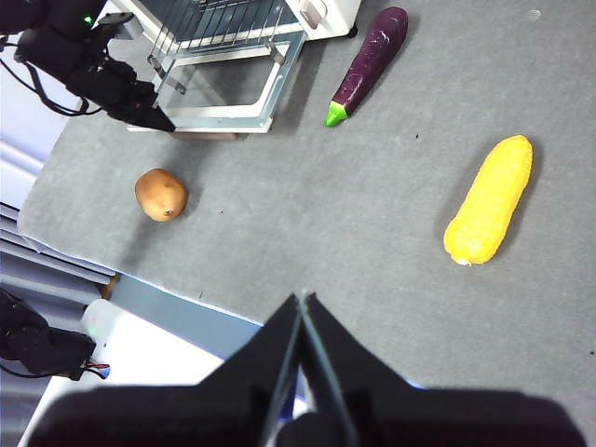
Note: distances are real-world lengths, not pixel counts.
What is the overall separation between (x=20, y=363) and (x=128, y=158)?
35.7cm

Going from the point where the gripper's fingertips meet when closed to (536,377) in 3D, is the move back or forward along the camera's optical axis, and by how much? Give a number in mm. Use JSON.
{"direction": "forward", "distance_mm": 209}

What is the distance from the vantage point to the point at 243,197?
57.6cm

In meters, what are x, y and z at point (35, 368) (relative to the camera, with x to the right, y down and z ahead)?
(-0.358, 0.194, 0.559)

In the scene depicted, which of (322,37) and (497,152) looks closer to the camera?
(497,152)

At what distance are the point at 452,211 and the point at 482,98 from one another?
5.32 inches

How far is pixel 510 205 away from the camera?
14.72 inches

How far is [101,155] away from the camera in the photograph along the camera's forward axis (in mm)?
787

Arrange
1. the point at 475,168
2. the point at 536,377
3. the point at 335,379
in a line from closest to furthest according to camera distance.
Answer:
the point at 335,379
the point at 536,377
the point at 475,168

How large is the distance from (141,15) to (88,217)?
1.133 feet

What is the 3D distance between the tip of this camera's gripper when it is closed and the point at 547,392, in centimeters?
30.1

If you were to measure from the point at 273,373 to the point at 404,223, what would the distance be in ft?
1.26

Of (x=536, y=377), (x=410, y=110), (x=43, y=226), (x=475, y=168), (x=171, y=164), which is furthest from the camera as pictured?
(x=43, y=226)

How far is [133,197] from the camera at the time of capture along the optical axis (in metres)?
0.69

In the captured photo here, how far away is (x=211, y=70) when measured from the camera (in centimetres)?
71.9

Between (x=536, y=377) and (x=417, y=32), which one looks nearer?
(x=536, y=377)

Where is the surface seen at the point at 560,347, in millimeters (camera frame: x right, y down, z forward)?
(207, 102, 343)

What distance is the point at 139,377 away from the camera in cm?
55.7

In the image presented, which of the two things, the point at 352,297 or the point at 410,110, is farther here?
the point at 410,110

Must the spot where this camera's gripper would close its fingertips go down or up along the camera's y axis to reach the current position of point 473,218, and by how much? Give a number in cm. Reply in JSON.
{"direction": "up", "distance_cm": 2.9}

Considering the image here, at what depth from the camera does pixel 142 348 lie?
572 millimetres

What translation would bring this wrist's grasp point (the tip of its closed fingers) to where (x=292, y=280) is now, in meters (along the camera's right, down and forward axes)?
(-0.015, 0.043, 0.355)

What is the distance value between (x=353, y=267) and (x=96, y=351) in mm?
409

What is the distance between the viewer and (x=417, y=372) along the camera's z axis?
38.8 centimetres

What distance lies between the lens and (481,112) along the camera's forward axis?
453 mm

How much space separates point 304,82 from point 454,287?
0.36 metres

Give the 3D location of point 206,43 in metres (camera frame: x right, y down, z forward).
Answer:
(-0.159, -0.288, 0.678)
